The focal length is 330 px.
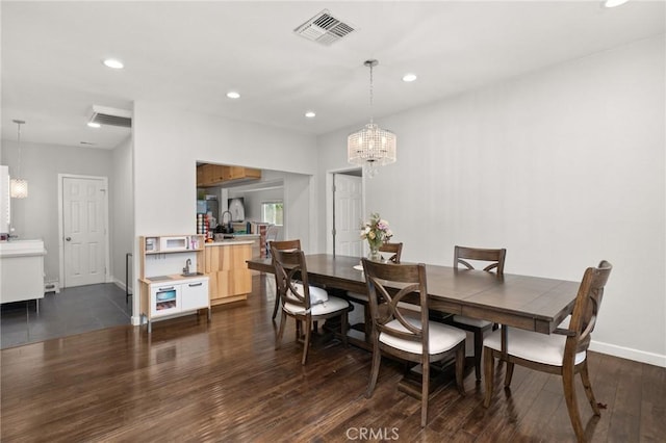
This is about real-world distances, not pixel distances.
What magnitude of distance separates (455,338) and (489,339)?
21cm

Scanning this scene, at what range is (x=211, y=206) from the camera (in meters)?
9.24

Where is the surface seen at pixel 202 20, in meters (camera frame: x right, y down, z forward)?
(-0.96, -1.48, 2.42)

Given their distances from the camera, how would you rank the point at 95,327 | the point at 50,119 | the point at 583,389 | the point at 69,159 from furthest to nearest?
1. the point at 69,159
2. the point at 50,119
3. the point at 95,327
4. the point at 583,389

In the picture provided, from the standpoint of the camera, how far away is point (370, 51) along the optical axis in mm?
2896

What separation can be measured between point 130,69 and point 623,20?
166 inches

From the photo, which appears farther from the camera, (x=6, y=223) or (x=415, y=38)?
(x=6, y=223)

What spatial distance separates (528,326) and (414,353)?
0.68m

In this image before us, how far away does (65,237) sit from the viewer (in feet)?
19.7

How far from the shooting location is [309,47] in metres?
2.82

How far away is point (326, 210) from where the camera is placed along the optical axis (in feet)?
18.9

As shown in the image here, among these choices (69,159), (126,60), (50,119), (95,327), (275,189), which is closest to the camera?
(126,60)

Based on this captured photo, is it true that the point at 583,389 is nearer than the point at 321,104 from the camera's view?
Yes

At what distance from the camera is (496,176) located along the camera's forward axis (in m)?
3.69

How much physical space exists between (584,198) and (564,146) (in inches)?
21.1

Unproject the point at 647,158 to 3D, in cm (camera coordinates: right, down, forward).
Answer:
(265, -53, 277)

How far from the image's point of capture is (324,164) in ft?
19.0

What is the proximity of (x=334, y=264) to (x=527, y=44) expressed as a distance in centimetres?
260

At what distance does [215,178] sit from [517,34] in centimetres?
686

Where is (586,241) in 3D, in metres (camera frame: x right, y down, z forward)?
(2.37, 0.19, 3.08)

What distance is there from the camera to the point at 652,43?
275cm

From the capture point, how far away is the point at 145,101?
4.00m

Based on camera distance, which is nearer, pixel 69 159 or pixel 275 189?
pixel 69 159
